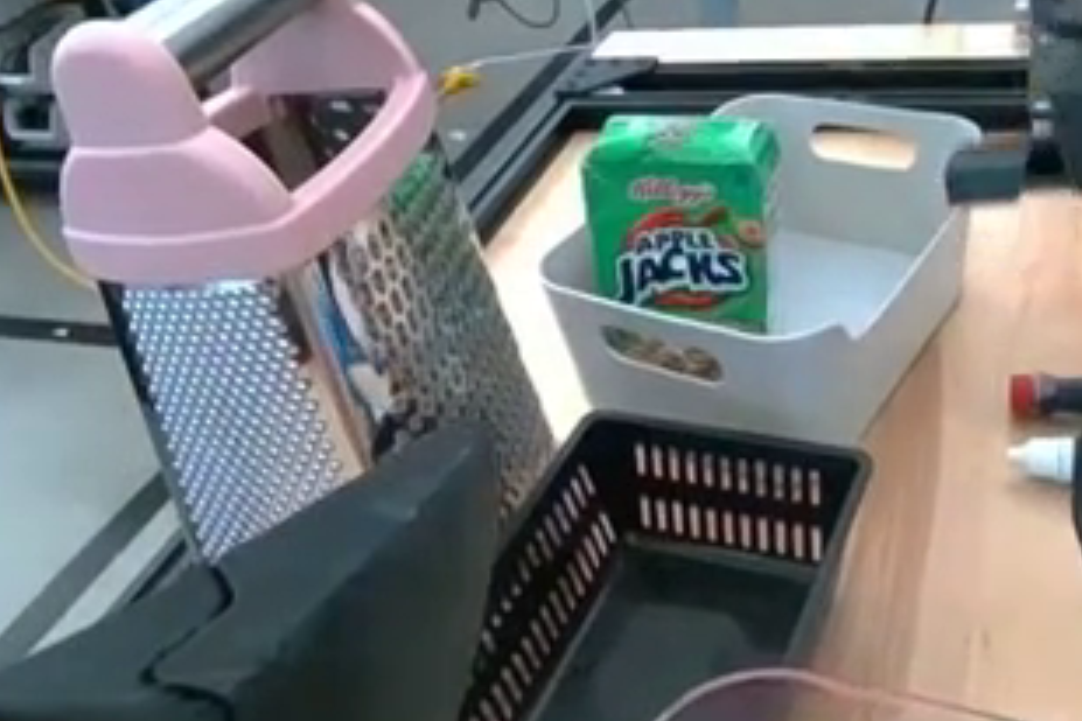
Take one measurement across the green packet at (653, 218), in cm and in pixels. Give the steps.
Real span ≈ 7.8 cm
Edges: (587, 215), (772, 226)
Apparent span = √((772 - 587)² + (226 - 215)²) = 185 px
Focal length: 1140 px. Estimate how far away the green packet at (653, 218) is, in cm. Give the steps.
Distance = focal length × real span / apparent span = 1140 × 7.8 / 185 = 48.1 cm
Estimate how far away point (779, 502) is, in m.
0.41
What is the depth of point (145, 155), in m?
0.29
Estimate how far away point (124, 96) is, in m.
0.28
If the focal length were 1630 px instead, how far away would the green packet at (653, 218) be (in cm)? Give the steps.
Distance = focal length × real span / apparent span = 1630 × 7.8 / 185 = 68.7 cm
